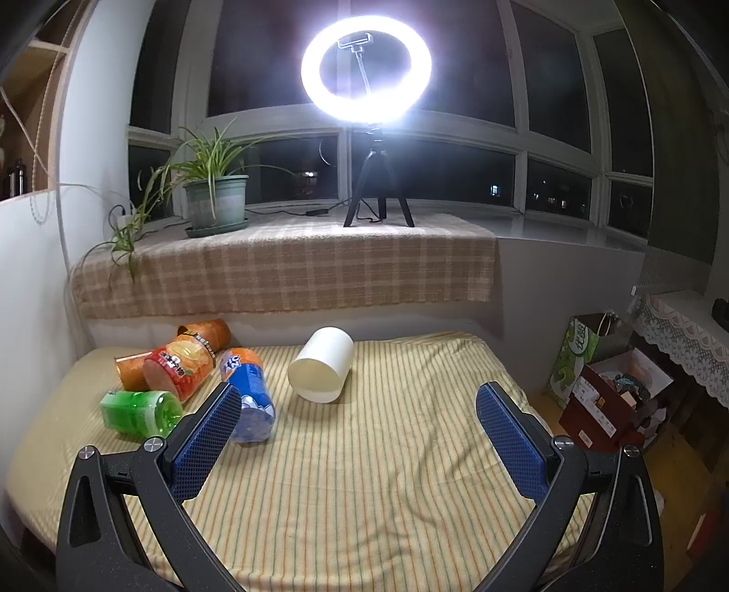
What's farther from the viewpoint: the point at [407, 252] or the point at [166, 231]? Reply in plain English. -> Between the point at [407, 252] and the point at [166, 231], the more distant from the lens is the point at [166, 231].
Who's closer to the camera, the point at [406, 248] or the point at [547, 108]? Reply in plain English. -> Between the point at [406, 248] and the point at [547, 108], the one that comes first in depth is the point at [406, 248].
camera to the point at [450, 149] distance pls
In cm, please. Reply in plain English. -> In this image, the depth of the point at [450, 149] is roughly 108.9 cm.
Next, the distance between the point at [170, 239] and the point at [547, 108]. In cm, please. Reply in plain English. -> As the crow flies, the point at [170, 239] to the point at [547, 108] is 175.2 cm.
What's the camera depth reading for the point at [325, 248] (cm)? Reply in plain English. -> The distance from the camera to the point at [325, 248] comes out to 43.8 cm.
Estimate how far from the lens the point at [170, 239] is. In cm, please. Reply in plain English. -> In camera coordinates, the point at [170, 239] has a depth of 50.3 cm.
